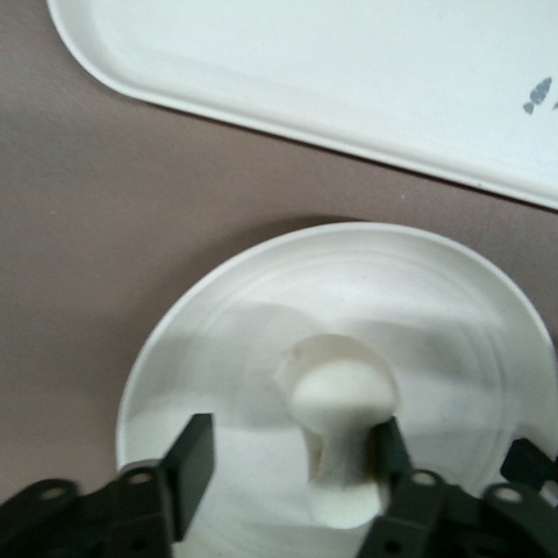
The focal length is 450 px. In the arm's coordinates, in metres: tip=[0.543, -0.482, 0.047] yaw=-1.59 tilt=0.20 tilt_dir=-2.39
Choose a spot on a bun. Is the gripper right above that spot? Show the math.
Bun: at (338, 406)
Going straight down, the gripper lands at: (284, 397)
Gap right in the picture ≈ 0.015 m
Gap up in the picture ≈ 0.025 m
Picture right, in the arm's axes = (cos(yaw), sin(yaw)) = (cos(-1.59), sin(-1.59)) = (-0.019, -1.000)
Picture up, in the arm's axes = (-sin(yaw), cos(yaw)) = (1.000, -0.019)
Move = gap right × picture right + gap up × picture up = 0.015 × (-0.019, -1.000) + 0.025 × (1.000, -0.019) = (0.025, -0.015) m
Target = tip + move = (0.543, -0.482) + (0.025, -0.015) = (0.568, -0.497) m
Distance to move = √(0.025² + (-0.015)²) = 0.029 m
Lined up (within 0.02 m)? 0.029 ≥ 0.02, so no
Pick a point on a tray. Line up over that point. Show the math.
Tray: at (410, 69)
Going straight down, the gripper lands at: (284, 397)
Gap right in the picture ≈ 0.056 m
Gap up in the picture ≈ 0.141 m
Picture right, in the arm's axes = (cos(yaw), sin(yaw)) = (cos(-1.59), sin(-1.59)) = (-0.019, -1.000)
Picture up, in the arm's axes = (-sin(yaw), cos(yaw)) = (1.000, -0.019)
Move = gap right × picture right + gap up × picture up = 0.056 × (-0.019, -1.000) + 0.141 × (1.000, -0.019) = (0.140, -0.059) m
Target = tip + move = (0.543, -0.482) + (0.140, -0.059) = (0.683, -0.541) m
Distance to move = √(0.140² + (-0.059)²) = 0.152 m
Lined up to begin with (within 0.02 m)? 0.152 ≥ 0.02, so no
